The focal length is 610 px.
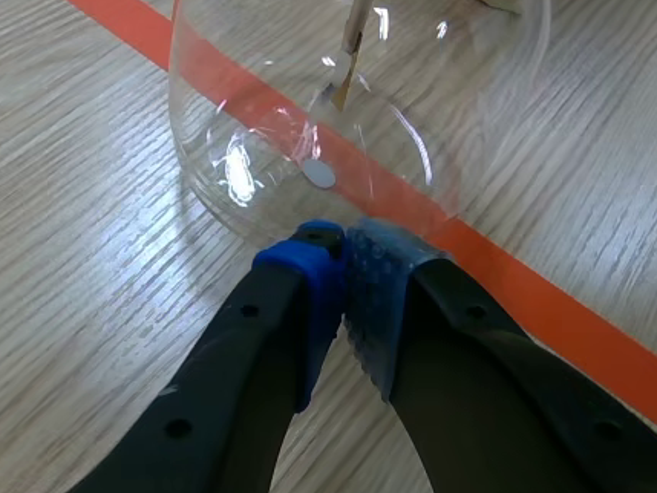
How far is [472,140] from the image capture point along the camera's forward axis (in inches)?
8.20

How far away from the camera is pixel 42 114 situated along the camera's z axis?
188mm

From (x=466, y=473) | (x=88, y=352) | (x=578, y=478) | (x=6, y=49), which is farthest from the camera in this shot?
(x=6, y=49)

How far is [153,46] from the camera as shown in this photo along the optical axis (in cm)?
21.1

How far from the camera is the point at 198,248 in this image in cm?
17.4

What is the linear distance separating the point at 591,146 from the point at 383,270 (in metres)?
0.148

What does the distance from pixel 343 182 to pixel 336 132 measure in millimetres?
20

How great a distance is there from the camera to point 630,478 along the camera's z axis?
0.204ft

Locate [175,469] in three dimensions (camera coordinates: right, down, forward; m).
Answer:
(-0.016, 0.023, 0.062)

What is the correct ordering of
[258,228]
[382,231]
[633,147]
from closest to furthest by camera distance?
[382,231]
[258,228]
[633,147]

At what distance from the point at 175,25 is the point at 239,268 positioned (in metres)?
0.102

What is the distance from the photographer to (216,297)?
0.167 metres

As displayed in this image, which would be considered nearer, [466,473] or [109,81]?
[466,473]

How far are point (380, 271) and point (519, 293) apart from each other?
8.9 cm

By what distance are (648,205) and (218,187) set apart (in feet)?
0.487

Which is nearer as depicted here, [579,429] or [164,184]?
[579,429]

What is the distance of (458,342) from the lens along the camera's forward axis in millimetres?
89

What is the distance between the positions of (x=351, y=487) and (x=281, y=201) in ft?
0.261

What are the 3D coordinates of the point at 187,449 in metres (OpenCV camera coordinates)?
(-0.015, 0.022, 0.065)

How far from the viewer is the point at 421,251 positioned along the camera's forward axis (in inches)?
4.32

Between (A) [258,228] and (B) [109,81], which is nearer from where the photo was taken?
(A) [258,228]

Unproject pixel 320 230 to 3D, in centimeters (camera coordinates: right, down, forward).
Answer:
(-0.2, -0.3, 12.7)

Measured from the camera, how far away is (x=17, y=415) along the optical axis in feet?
0.469
